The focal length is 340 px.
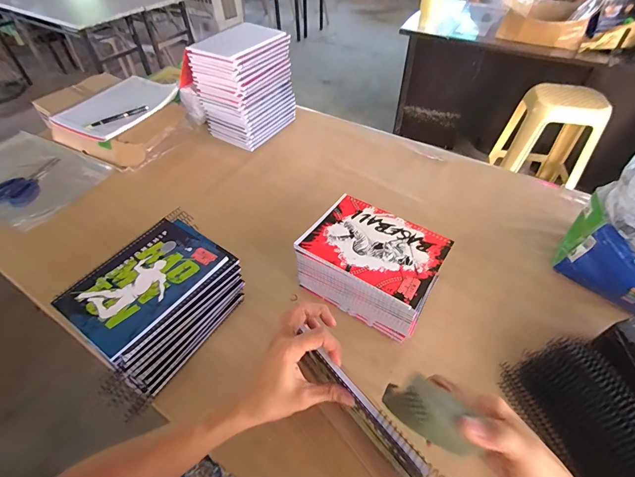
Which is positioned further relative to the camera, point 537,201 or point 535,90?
point 535,90

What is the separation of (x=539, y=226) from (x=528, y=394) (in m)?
0.409

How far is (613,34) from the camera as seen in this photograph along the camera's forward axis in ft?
5.696

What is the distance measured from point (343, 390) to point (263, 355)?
9.6 cm

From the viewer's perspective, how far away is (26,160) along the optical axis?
3.162 ft

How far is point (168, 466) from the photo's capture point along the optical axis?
0.352 m

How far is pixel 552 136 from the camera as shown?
92.10 inches

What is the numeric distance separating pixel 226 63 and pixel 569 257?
0.854 meters

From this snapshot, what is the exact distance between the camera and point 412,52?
7.863 ft

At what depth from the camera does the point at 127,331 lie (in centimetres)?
45.3

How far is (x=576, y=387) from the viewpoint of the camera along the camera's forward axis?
1.672 feet

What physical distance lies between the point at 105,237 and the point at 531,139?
2101 millimetres

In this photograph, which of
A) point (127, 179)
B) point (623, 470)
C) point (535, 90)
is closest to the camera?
point (623, 470)

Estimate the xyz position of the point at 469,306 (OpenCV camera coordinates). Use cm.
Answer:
(27.1, 12.1, 59.9)

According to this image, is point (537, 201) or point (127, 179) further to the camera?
point (127, 179)

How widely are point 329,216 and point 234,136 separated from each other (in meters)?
0.521

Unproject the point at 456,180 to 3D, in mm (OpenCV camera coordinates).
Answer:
(358, -148, 864)

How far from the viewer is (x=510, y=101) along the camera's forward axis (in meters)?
2.416

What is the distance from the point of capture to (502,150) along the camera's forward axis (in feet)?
7.572

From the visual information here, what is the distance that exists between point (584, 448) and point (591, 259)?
30.2 cm

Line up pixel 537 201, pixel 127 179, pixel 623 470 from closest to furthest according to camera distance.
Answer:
pixel 623 470 → pixel 537 201 → pixel 127 179

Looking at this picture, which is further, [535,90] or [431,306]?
[535,90]

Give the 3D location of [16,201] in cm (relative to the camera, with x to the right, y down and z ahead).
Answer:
(-76.1, -9.4, 84.9)
